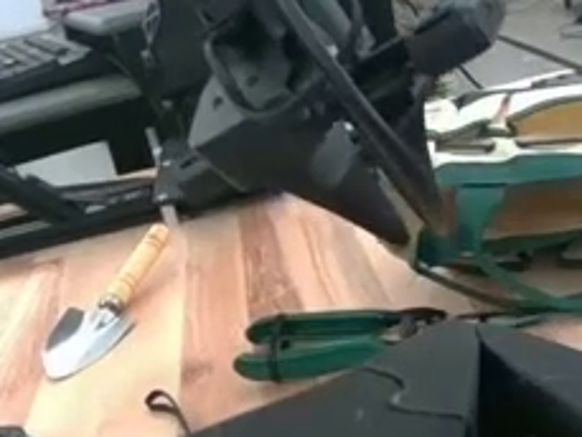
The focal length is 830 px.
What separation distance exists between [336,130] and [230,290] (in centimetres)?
22.6

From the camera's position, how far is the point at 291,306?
54.1 cm

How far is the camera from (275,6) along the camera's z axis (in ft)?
1.069

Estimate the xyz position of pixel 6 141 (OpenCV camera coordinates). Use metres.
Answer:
(-0.334, -0.093, 1.031)

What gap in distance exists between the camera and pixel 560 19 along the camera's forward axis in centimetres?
485.6

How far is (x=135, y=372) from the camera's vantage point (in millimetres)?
508

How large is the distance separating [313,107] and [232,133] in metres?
0.034

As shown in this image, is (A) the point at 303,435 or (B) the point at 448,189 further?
(B) the point at 448,189

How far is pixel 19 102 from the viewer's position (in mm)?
1084

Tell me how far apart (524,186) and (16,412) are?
0.319m

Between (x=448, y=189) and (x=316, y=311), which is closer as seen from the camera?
(x=448, y=189)

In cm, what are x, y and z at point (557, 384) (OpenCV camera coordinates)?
(2.4, 1.5, 7.2)

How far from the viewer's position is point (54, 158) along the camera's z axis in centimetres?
106.6

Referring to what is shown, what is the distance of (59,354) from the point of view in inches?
21.35

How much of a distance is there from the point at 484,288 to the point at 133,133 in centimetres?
69.2

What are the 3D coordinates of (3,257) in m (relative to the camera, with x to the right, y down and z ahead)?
(-0.247, 0.034, 0.757)

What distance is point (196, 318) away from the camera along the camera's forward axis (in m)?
0.554

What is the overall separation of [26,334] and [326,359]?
245mm

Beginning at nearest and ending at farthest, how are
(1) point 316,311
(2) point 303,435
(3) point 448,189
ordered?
(2) point 303,435 < (3) point 448,189 < (1) point 316,311

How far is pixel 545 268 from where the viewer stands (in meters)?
0.485

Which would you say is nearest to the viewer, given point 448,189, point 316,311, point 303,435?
point 303,435

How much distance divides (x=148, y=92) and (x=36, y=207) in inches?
13.79
